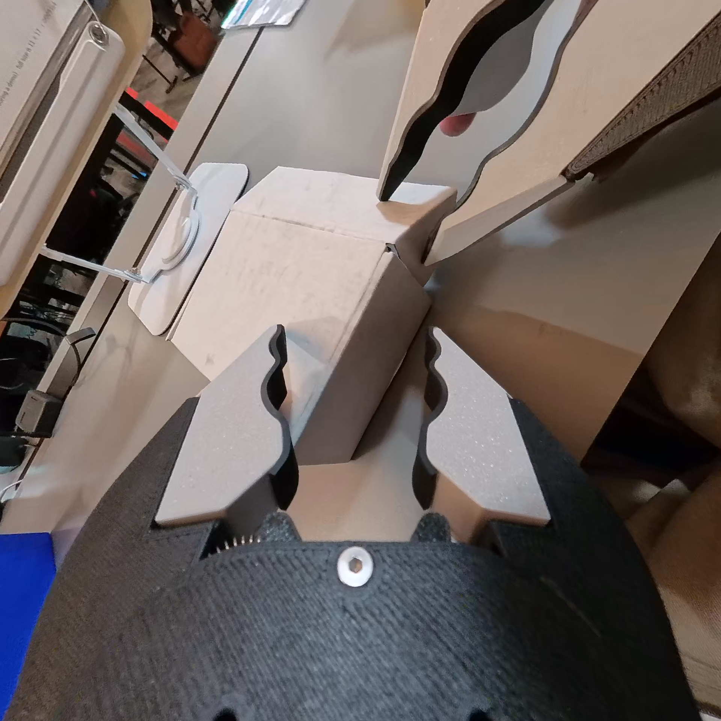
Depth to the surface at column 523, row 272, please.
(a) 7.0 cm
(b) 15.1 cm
b
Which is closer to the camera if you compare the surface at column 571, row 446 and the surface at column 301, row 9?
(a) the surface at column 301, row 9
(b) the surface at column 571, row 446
b
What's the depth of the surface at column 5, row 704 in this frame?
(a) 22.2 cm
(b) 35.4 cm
a
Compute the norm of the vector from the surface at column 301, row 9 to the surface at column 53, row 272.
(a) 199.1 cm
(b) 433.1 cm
b
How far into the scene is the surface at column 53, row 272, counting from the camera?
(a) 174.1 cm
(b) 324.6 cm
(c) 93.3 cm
b
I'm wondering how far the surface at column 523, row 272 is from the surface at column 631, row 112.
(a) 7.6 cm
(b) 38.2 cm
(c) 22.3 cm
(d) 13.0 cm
a
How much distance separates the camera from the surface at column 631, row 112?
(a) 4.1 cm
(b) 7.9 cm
b
